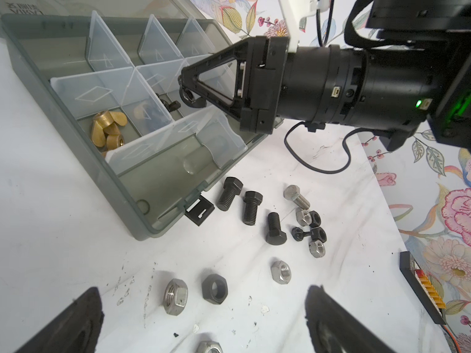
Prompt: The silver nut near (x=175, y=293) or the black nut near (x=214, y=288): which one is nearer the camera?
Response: The silver nut

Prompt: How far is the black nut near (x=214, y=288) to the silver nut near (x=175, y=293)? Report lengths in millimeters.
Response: 51 millimeters

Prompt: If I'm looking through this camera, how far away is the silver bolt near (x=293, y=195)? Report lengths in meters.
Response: 0.342 meters

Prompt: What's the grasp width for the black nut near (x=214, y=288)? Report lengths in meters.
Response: 0.026 meters

